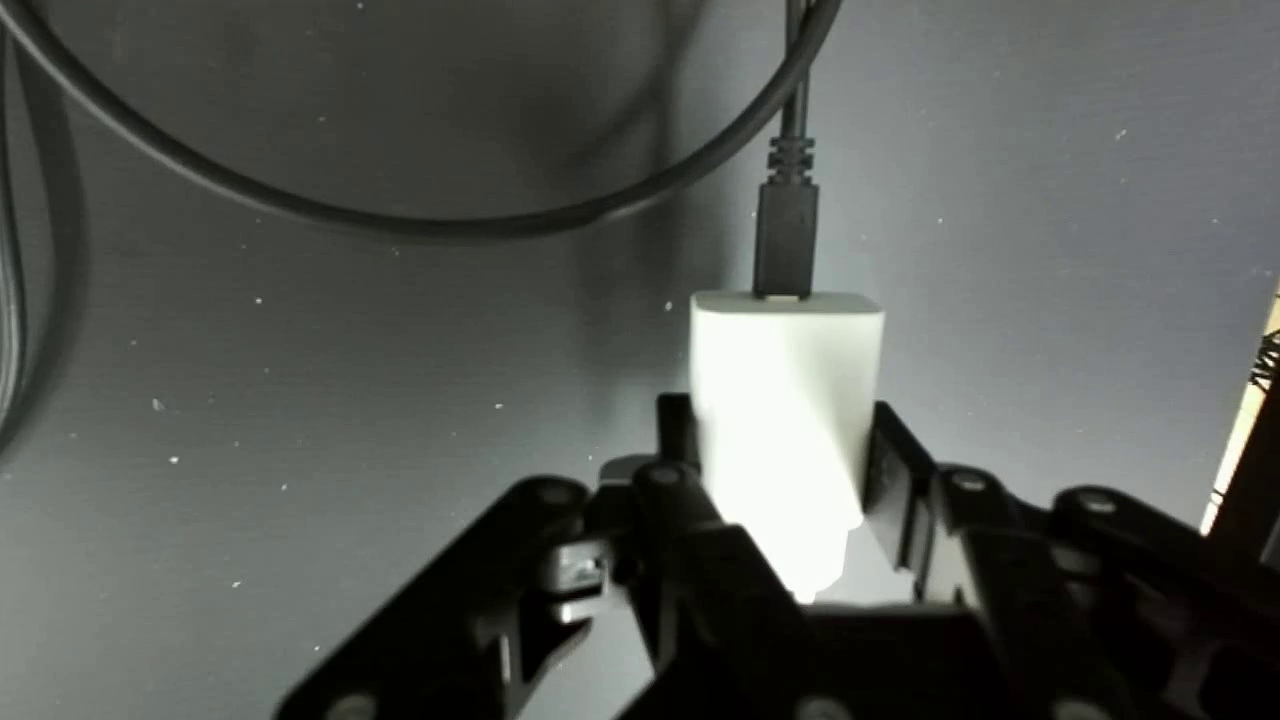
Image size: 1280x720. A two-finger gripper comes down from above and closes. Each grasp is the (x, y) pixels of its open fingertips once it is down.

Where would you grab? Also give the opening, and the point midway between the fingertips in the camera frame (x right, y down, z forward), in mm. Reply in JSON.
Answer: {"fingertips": [[590, 154], [660, 246]], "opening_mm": 30, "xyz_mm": [-5, -42, 188]}

